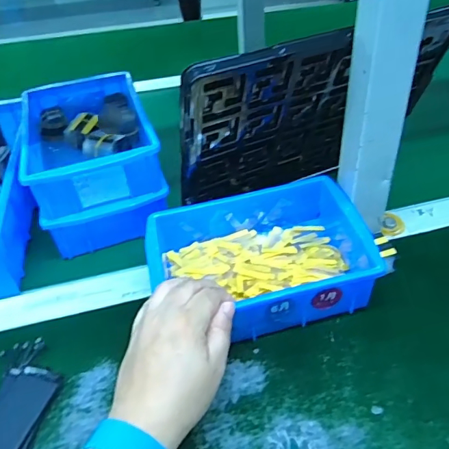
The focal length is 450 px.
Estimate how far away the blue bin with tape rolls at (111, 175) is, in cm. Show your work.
Edges: (19, 177), (159, 140)
Actual size ≈ 16.9 cm
Size in the image = sqrt((159 - 19)^2 + (177 - 140)^2) = 145 px
Depth = focal length * actual size / size in the image = 450 * 16.9 / 145 = 52.4 cm
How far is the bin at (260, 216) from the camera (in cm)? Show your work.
Edges: (152, 290), (374, 238)
Actual size ≈ 22.2 cm
Size in the image = sqrt((374 - 152)^2 + (290 - 238)^2) = 228 px
Depth = focal length * actual size / size in the image = 450 * 22.2 / 228 = 43.8 cm
